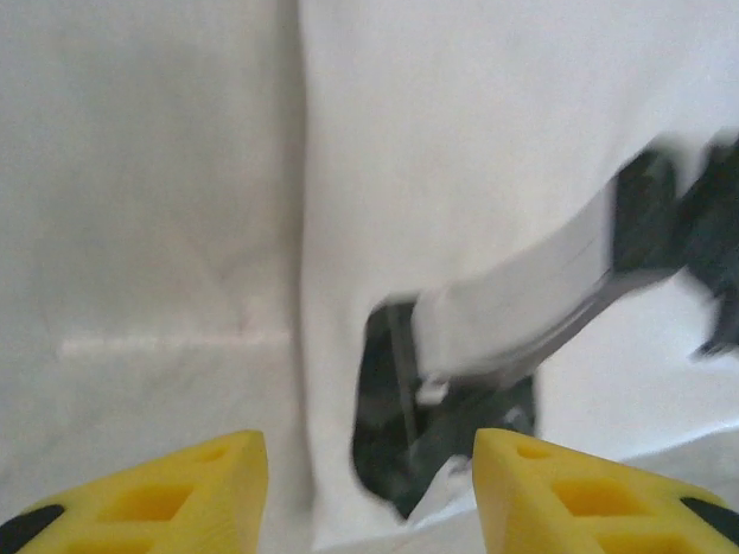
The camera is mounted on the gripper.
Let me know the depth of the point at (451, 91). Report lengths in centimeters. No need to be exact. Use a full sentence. The distance from the camera to the point at (451, 91) is 13 centimeters.
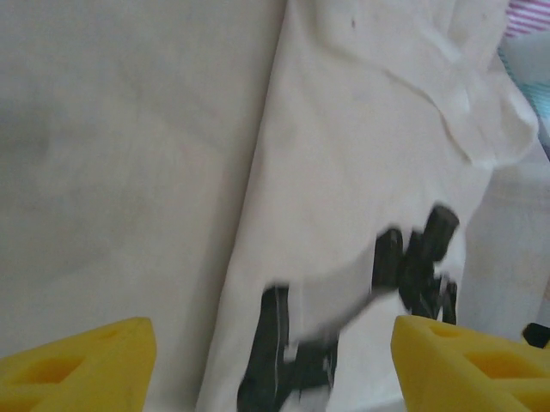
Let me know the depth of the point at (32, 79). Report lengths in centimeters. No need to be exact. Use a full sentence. The distance from the camera to the point at (32, 79) is 11 centimeters.
